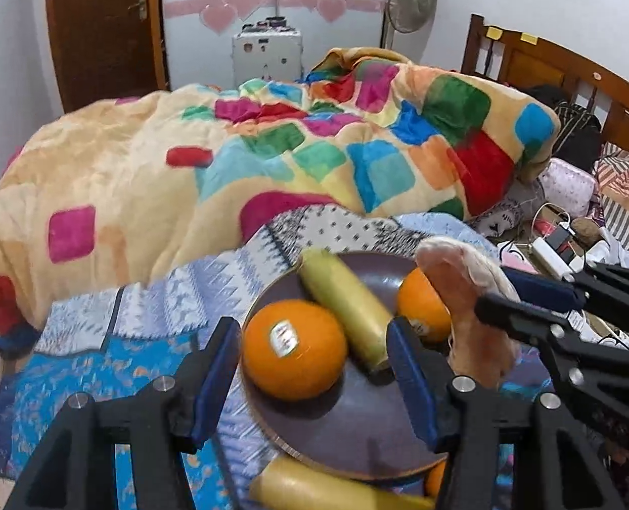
**Give me the range from the camera to the spot at pixel column 507, row 138.
1) 18.9 inches 2) 68.8 inches 3) 36.1 inches**
1)

**Give me the range from the camera to the spot at pixel column 212, row 283.
1) 19.1 inches 2) 26.8 inches 3) 13.6 inches 4) 37.6 inches**
3)

**Give me the range from the camera to the spot at pixel column 259, row 470.
1) 6.5 inches 2) 12.3 inches**
1)

**Give me the range from the camera to the spot at pixel column 401, row 222.
1) 17.7 inches 2) 27.9 inches**
1)

